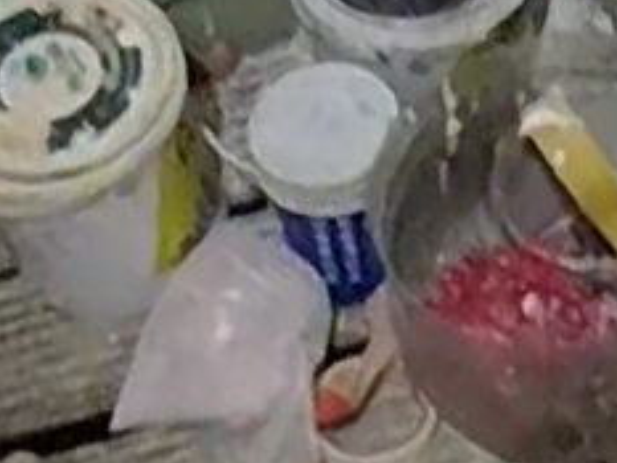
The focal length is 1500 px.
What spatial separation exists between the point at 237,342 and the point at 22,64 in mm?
235

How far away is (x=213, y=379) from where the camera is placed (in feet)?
3.491

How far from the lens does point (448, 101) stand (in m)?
0.972

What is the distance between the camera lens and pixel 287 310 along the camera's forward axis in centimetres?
106.5

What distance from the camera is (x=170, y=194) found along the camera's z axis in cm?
105.7

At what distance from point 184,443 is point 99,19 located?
29.3cm

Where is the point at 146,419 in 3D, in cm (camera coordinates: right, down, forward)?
(-11.6, 13.6, 108.7)

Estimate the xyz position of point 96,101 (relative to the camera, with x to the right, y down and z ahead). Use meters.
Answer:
(-0.138, -0.085, 1.005)

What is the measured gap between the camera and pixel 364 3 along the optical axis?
1.000 m

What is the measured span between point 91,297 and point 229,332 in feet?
0.469

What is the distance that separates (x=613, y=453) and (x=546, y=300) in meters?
0.121

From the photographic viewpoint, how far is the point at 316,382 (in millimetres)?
1032

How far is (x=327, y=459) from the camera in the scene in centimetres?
101.9

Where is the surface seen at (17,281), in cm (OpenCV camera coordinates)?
(-22.5, 4.0, 118.7)

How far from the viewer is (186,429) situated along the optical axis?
1046 mm

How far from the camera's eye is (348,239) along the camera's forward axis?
106.1 centimetres

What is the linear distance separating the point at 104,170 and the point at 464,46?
0.842 ft

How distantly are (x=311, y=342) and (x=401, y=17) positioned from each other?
0.232m
